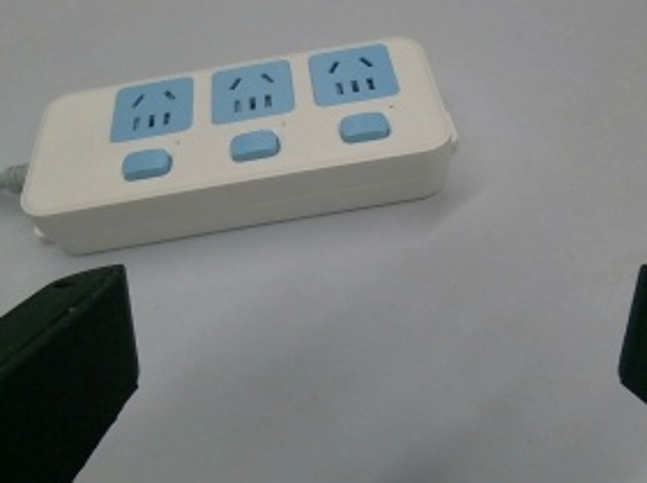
**Question:** what is distance of the power strip at x=311, y=132 to the camera
In meters, please.
**Answer:** approximately 0.191 metres

**Question:** Need to know how long the power strip at x=311, y=132 is before moving on. In meters, please.
**Answer:** approximately 0.164 metres

